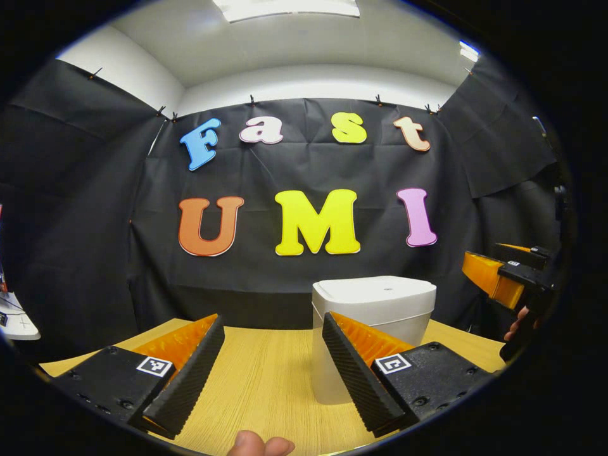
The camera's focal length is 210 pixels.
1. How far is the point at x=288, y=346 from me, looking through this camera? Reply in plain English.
Roughly 369mm from the viewpoint.
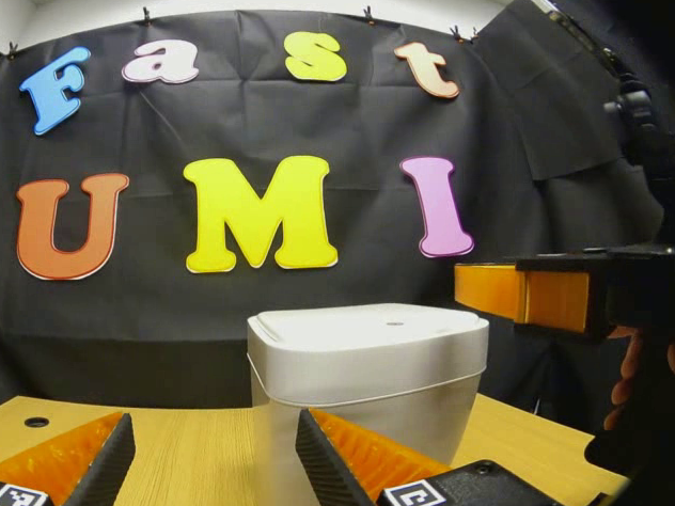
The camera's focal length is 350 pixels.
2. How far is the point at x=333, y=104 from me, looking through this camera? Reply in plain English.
Roughly 875mm from the viewpoint.
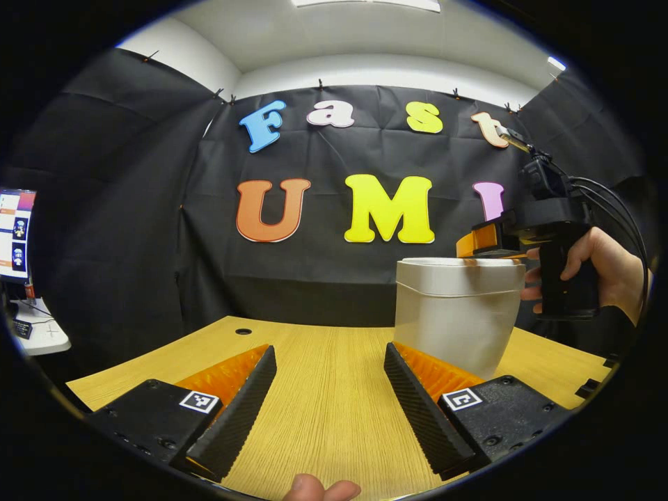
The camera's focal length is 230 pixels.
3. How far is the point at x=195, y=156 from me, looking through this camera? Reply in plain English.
Roughly 772mm from the viewpoint.
